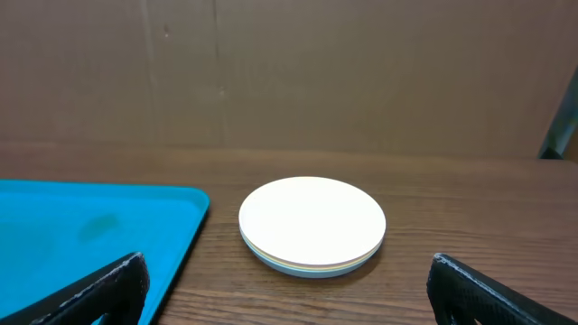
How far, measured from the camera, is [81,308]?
6.6 cm

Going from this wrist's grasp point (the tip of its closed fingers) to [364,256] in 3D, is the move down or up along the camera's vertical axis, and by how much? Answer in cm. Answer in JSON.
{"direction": "down", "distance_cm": 6.8}

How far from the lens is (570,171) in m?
0.55

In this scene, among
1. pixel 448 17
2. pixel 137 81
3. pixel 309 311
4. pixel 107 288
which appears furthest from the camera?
pixel 137 81

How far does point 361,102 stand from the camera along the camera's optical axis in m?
0.58

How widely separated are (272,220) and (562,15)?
0.60 metres

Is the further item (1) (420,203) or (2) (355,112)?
(2) (355,112)

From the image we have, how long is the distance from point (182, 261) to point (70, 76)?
0.52m

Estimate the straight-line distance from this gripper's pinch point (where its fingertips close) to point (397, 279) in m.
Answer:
0.27

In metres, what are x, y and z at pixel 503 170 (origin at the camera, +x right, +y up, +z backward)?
(0.414, -0.017, -0.554)

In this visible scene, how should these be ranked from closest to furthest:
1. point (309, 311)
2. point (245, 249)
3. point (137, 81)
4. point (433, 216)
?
point (309, 311) → point (245, 249) → point (433, 216) → point (137, 81)

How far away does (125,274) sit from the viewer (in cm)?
8.2

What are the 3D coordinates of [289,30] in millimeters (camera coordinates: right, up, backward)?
(6, 242, -539)

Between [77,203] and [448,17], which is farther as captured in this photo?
[448,17]

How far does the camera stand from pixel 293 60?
0.56m

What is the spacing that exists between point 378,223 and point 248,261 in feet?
0.54

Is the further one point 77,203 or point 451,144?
point 451,144

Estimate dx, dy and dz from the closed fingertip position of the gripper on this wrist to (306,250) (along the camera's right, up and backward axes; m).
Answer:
(0.024, -0.070, -0.249)

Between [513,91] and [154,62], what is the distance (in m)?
0.70

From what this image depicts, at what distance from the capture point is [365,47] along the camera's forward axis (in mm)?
541

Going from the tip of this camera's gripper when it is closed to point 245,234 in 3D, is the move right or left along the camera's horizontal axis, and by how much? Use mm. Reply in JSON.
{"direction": "left", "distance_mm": 48}

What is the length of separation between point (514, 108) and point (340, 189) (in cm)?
41.2

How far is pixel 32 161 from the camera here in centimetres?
57.3

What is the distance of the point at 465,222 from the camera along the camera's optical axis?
41.0cm

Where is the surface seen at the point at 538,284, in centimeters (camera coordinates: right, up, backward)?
(27.2, -13.3, -31.3)

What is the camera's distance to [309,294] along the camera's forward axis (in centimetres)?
30.0

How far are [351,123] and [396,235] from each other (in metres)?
0.28
